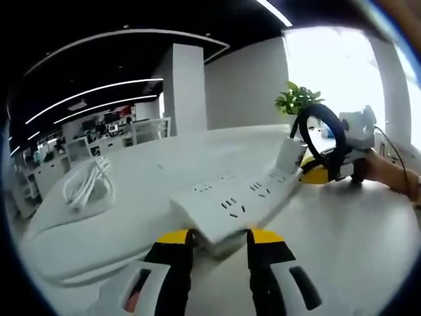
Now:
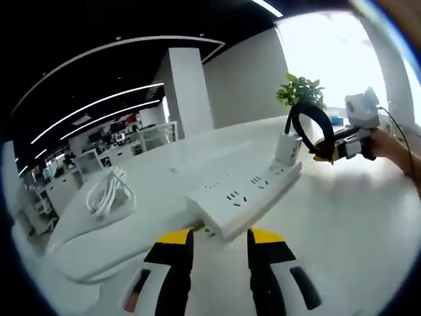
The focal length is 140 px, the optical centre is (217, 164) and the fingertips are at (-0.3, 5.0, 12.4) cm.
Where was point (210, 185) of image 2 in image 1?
[201, 188]
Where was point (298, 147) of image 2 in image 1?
[302, 154]
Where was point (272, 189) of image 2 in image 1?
[274, 198]
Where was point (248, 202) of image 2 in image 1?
[247, 213]
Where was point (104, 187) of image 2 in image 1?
[84, 177]
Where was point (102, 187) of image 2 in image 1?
[82, 177]
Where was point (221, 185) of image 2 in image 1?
[214, 190]
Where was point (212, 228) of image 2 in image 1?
[201, 242]
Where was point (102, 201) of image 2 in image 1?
[79, 192]
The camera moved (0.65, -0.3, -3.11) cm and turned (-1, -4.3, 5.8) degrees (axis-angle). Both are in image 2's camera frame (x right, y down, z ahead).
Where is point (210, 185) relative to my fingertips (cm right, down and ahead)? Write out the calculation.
In image 1: (201, 188)
Lens distortion: small
With the camera's turn undone = (201, 188) rotated by (1, 4.3, -5.8) degrees = (214, 186)
Disparity in x = 214 - 210 = 4 px, too small to triangulate
Depth by eye ≈ 19.1 cm
Right of the camera = (x - centre x) × depth / focal length = (210 - 217) × 19.1 / 140 = -1.0 cm
Down from the camera = (y - centre y) × depth / focal length = (185 - 164) × 19.1 / 140 = 2.9 cm
Offset = (right, down, depth) - fingertips = (-1.0, 2.9, 19.1) - (-0.3, 5.0, 12.4) = (-0.7, -2.1, 6.7) cm
Would the fingertips close on that exact spot? no
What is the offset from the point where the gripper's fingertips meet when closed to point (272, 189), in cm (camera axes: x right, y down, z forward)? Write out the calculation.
In image 1: (274, 198)
Lens distortion: small
With the camera's turn undone = (274, 198) rotated by (1, 4.3, -5.8) degrees = (290, 190)
Disparity in x = 290 - 272 = 18 px
Pixels from centre = 290 - 217 = 73 px
Depth = (focal length × move right - pixels from centre × move ahead) / disparity = (140 × 0.65 - 73 × (-3.11)) / 18 = (91 - (-227.03)) / 18 = 318.03 / 18 = 17.7 cm
Right of the camera ≈ 7.5 cm
Down from the camera ≈ 3.3 cm
Offset = (right, down, depth) - fingertips = (7.5, 3.3, 17.7) - (-0.3, 5.0, 12.4) = (7.8, -1.7, 5.3) cm
Would the fingertips close on that exact spot? no
